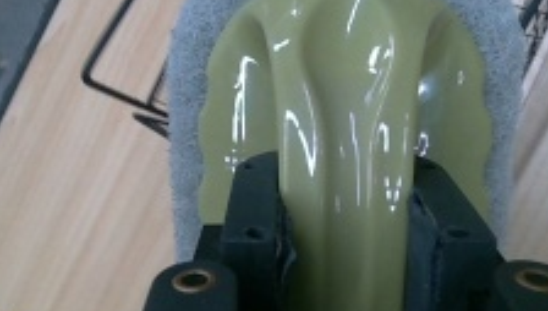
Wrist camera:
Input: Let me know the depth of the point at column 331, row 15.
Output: 8.5 centimeters.
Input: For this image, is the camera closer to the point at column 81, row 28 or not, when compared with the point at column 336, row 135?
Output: No.
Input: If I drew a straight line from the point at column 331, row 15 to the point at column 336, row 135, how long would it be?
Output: 1.9 centimeters.
